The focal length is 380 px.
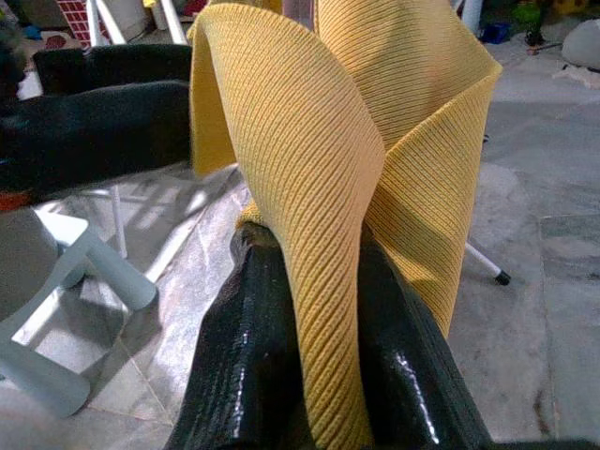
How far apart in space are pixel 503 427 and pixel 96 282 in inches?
40.49

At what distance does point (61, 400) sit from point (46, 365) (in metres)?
0.087

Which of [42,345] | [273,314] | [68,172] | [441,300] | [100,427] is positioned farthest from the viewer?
[42,345]

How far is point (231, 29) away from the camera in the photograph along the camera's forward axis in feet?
0.250

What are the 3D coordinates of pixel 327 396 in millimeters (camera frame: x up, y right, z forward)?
(-25, 4, 53)

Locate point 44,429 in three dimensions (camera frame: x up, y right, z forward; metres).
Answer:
(-0.444, -0.542, 0.805)

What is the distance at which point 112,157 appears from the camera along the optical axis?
0.375 ft

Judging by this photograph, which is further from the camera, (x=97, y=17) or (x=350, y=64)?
(x=97, y=17)

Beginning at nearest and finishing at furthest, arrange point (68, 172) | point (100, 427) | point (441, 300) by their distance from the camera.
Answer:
1. point (441, 300)
2. point (68, 172)
3. point (100, 427)

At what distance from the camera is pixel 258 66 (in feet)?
0.229

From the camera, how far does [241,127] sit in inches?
2.78

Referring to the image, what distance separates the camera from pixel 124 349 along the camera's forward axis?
900 mm

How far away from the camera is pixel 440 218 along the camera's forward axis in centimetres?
9.1

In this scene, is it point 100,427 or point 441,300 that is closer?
point 441,300

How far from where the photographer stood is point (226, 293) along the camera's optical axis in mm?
64

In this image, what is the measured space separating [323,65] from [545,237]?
3.549 feet

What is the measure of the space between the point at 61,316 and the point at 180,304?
320 mm

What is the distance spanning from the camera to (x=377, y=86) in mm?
95

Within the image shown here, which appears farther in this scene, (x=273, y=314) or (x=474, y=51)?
(x=474, y=51)

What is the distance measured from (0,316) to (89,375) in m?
0.290

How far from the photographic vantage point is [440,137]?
0.093m

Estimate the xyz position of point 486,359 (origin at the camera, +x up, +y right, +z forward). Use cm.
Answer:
(-29.1, 39.2, 79.2)

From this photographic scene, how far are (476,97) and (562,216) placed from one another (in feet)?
3.610
